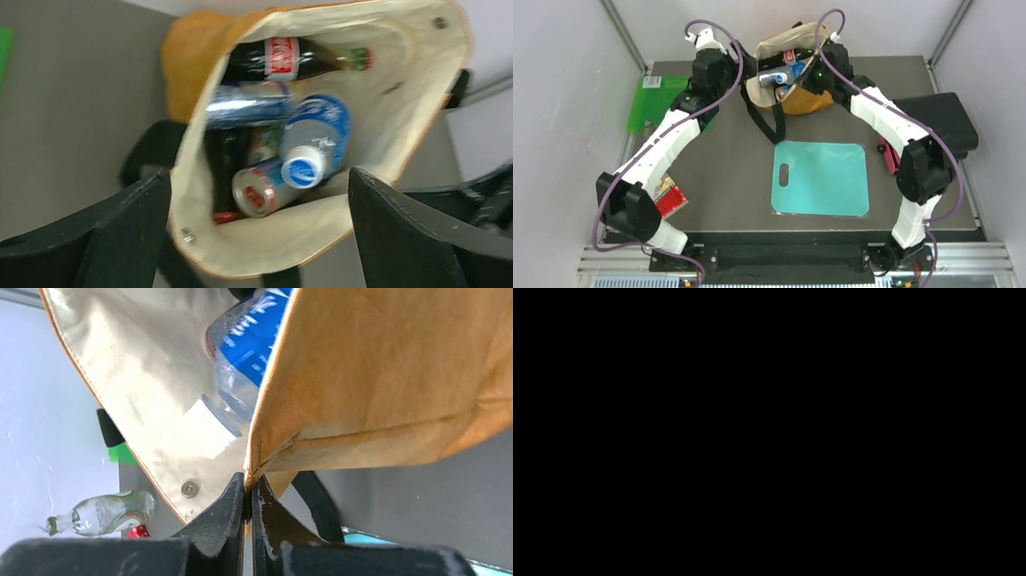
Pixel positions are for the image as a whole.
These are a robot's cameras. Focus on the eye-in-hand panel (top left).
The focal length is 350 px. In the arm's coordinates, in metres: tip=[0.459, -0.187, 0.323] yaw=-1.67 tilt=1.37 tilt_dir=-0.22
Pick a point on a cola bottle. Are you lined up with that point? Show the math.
Cola bottle: pixel (287, 57)
Spot straight below the gripper: (125, 255)
Offset right in the image ≈ 0.123 m
Offset up in the image ≈ 0.217 m
Image right, in the arm's axes = (cos(yaw), sin(yaw)) = (cos(-1.67), sin(-1.67)) = (-0.099, -0.995)
Image up, in the arm's axes = (-sin(yaw), cos(yaw)) = (0.995, -0.099)
Move = offset right × image right + offset up × image up = 0.123 × (-0.099, -0.995) + 0.217 × (0.995, -0.099) = (0.204, -0.144) m
Target = tip + move = (0.459, -0.187) + (0.204, -0.144) = (0.663, -0.331) m
Distance to move = √(0.204² + (-0.144)²) = 0.250 m
Lined up (within 0.02 m)? 0.250 ≥ 0.02, so no
